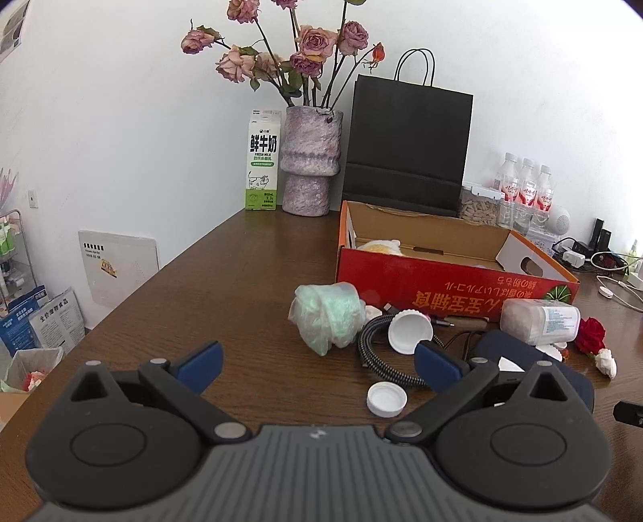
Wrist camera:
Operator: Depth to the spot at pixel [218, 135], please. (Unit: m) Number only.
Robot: 0.715
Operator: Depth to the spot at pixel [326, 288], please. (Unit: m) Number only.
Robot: 0.250
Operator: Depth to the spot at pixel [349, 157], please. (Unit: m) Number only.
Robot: 0.600
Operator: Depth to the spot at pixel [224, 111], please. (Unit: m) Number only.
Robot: 0.686
